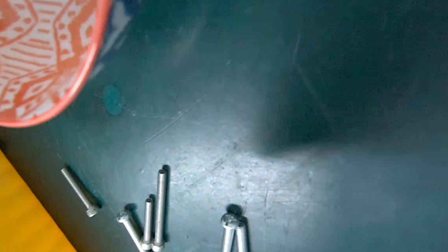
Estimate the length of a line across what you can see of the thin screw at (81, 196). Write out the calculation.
Physical size ≈ 3.6 cm
Opposite edges: (61, 169), (95, 214)
Size in pixels = √((95 − 61)² + (214 − 169)²) = 56 px
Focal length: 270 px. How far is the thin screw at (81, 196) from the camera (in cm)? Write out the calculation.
Distance = focal length × physical size / size in pixels = 270 × 3.6 / 56 = 17.4 cm
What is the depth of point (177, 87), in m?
0.12
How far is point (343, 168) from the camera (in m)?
0.11
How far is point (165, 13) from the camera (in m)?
0.11
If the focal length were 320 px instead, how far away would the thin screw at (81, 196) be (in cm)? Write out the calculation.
Distance = focal length × physical size / size in pixels = 320 × 3.6 / 56 = 20.6 cm
